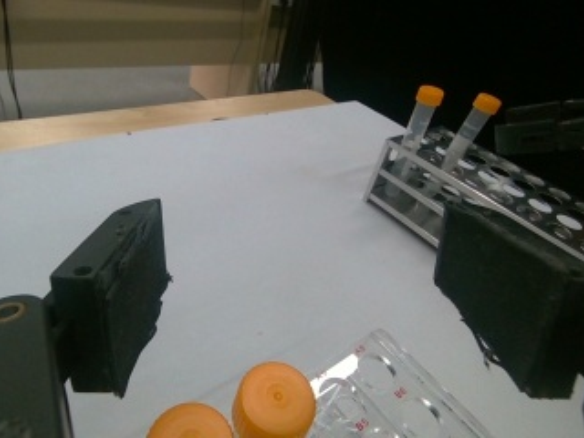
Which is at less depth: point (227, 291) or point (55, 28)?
point (227, 291)
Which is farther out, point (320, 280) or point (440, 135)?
point (440, 135)
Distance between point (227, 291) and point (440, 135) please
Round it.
28cm
